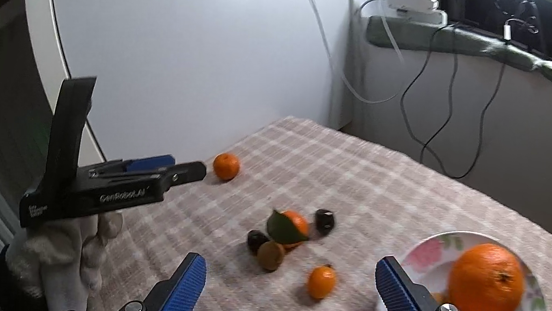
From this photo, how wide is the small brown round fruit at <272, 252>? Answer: 1.0in.
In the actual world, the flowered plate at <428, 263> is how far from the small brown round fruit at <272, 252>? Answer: 5.7in.
